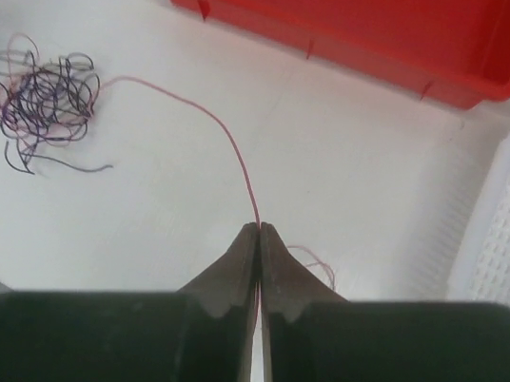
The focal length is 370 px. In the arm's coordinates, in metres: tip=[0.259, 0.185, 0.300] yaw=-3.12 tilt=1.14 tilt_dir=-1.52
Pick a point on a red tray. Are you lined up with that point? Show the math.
Red tray: pixel (441, 28)
Spot straight below the gripper: (275, 270)
Error right in the picture ≈ 0.213 m
Error up in the picture ≈ 0.293 m
Picture right, in the arm's axes = (cos(yaw), sin(yaw)) = (cos(-3.12), sin(-3.12)) = (-1.000, -0.022)
Picture up, in the arm's axes = (-sin(yaw), cos(yaw)) = (0.022, -1.000)
Move = error right * picture right + error up * picture up = 0.213 * (-1.000, -0.022) + 0.293 * (0.022, -1.000) = (-0.207, -0.298) m
New position = tip + move = (0.259, 0.185) + (-0.207, -0.298) = (0.052, -0.113) m
Length of the move = sqrt((-0.207)^2 + (-0.298)^2) = 0.363 m
Lined up (within 0.02 m)? 0.363 >= 0.02, so no
